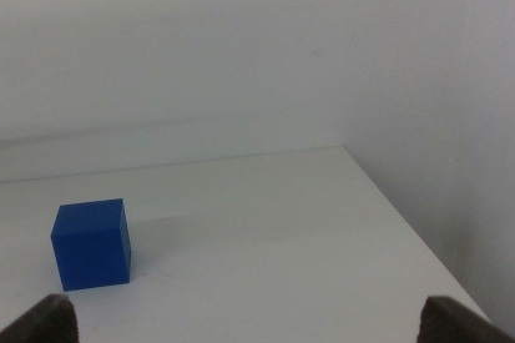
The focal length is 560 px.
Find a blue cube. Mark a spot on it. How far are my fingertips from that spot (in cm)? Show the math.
Where the fingertips would meet: pixel (246, 337), depth ≈ 11.9 cm
Blue cube: pixel (91, 243), depth ≈ 43.2 cm
Ahead = object depth - fingertip depth = 43.2 - 11.9 = 31.3 cm
Right of the fingertips ≈ -9.9 cm
Down from the fingertips ≈ 1.3 cm
Straight-line distance = sqrt(ahead^2 + right^2 + down^2) = sqrt(31.3^2 + (-9.9)^2 + 1.3^2) = 32.9 cm
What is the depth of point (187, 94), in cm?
63.7
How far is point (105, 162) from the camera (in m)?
0.66
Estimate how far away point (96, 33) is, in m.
0.60
